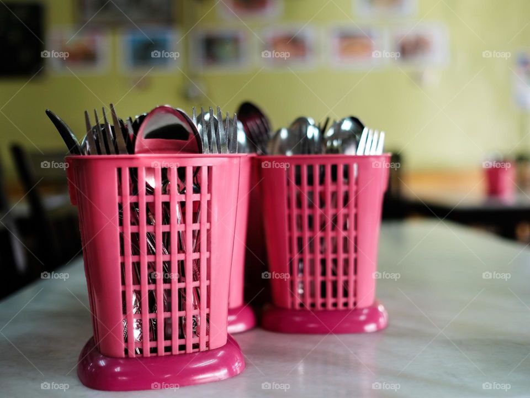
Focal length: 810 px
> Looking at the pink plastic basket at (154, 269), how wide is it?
10.3 centimetres
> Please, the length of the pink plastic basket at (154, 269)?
16.3 centimetres
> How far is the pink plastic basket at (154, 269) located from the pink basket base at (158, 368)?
6.9 centimetres
